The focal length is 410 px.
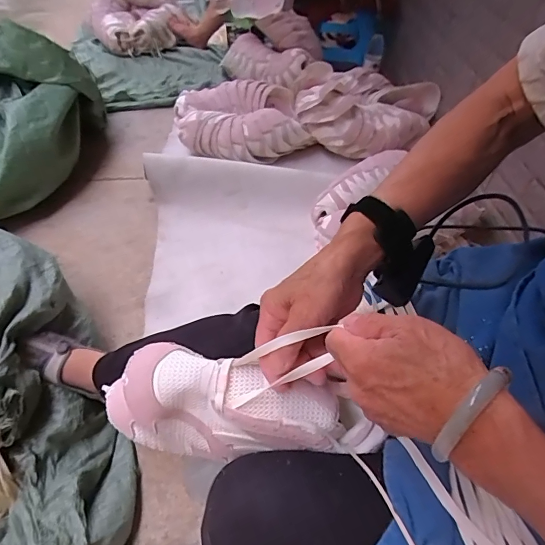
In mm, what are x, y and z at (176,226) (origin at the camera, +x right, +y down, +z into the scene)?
(-251, -119, 1076)

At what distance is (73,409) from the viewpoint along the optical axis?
667 millimetres

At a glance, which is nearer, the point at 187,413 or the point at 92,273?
the point at 187,413

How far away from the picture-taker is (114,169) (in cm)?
126.7

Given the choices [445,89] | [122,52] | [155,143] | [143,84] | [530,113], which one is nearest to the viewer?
[530,113]

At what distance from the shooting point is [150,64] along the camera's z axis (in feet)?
6.15

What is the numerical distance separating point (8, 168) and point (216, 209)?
525mm

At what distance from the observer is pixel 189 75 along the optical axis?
70.07 inches

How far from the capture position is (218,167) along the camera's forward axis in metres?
1.17

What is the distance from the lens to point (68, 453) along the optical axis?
0.65 metres

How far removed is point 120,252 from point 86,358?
0.40m

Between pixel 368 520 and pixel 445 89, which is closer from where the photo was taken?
pixel 368 520

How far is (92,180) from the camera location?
123.0 cm

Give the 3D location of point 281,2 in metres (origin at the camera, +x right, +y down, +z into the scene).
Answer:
(0.031, -0.976, 1.498)

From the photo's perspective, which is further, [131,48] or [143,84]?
[131,48]

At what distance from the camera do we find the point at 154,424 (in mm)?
373

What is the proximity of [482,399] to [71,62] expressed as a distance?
4.747 feet

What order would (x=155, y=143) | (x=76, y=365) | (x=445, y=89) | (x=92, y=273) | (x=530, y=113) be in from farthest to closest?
1. (x=155, y=143)
2. (x=445, y=89)
3. (x=92, y=273)
4. (x=76, y=365)
5. (x=530, y=113)

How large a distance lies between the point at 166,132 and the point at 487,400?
1.46 m

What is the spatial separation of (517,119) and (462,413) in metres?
0.26

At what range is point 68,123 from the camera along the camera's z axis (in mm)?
1159

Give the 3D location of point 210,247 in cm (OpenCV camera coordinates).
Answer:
(-15.6, -6.3, 103.6)

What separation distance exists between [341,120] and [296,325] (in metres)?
1.03
